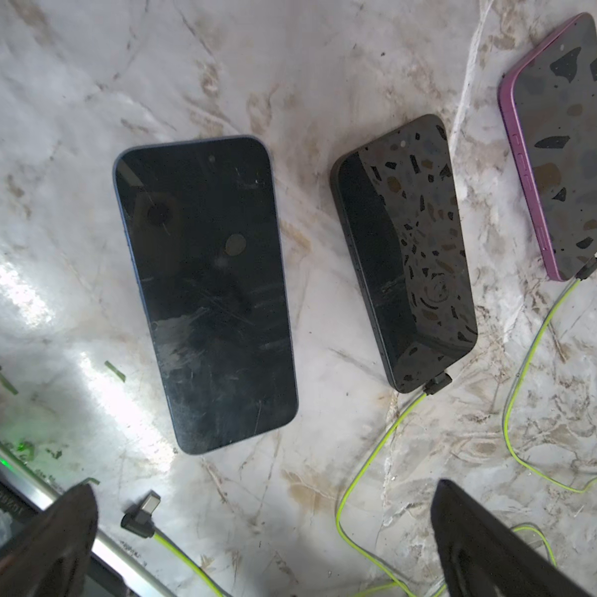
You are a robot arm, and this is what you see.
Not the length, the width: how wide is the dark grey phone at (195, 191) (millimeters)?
69 mm.

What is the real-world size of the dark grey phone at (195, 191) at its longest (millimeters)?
144 mm.

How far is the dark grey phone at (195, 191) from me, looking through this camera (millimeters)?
151 mm.

